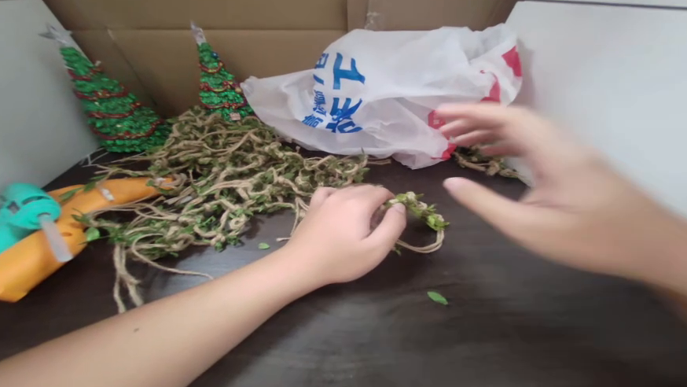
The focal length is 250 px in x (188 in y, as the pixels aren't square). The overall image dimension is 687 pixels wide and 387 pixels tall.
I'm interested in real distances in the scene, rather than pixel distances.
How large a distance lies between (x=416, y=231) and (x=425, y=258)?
3.9 cm

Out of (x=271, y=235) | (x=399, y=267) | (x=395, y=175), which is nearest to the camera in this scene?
(x=399, y=267)

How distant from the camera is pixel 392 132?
31.2 centimetres

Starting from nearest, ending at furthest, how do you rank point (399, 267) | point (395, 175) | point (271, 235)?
1. point (399, 267)
2. point (271, 235)
3. point (395, 175)

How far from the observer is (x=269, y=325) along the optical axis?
20.3 centimetres

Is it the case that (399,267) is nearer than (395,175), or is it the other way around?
(399,267)

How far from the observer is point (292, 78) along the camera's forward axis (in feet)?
0.830

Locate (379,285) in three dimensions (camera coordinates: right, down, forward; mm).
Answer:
(31, 106, 230)

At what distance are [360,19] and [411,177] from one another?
0.296 metres

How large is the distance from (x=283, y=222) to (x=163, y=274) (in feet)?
0.406

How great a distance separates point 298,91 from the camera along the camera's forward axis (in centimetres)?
27.5

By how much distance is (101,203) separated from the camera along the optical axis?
0.860 feet

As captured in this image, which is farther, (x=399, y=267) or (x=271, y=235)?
(x=271, y=235)

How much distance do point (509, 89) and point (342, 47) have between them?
0.190 metres

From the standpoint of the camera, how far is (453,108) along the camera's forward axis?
0.152m

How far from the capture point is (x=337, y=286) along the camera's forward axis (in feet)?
0.747

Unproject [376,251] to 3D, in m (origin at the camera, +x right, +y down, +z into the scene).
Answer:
(0.025, 0.057, 0.196)

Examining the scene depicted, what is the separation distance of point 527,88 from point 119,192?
0.502 metres

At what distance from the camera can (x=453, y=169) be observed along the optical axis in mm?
369

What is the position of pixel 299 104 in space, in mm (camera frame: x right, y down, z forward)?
(-51, -136, 277)

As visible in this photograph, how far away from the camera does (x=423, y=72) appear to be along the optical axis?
21.2 centimetres

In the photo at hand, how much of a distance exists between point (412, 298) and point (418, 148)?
0.705 ft
